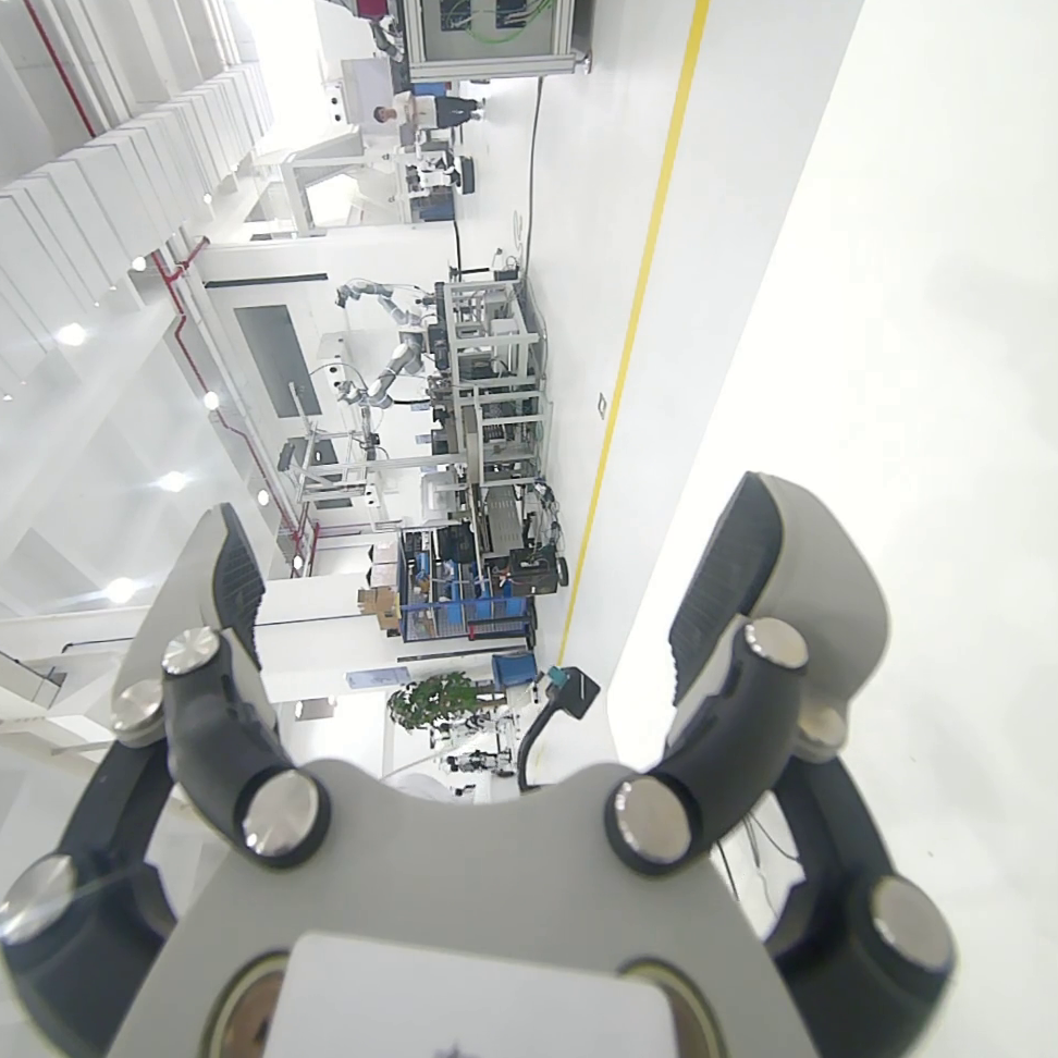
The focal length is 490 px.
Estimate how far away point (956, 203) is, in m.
0.21
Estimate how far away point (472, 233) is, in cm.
608.8
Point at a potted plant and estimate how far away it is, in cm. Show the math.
Pixel: (446, 694)
Endpoints: (390, 715), (476, 686)
Span in pixels = √((476 - 390)² + (715 - 686)²) = 91 px
Actual span ≈ 110.9 cm
Depth = focal length × actual span / span in pixels = 490 × 110.9 / 91 = 597.2 cm
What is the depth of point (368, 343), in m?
6.10
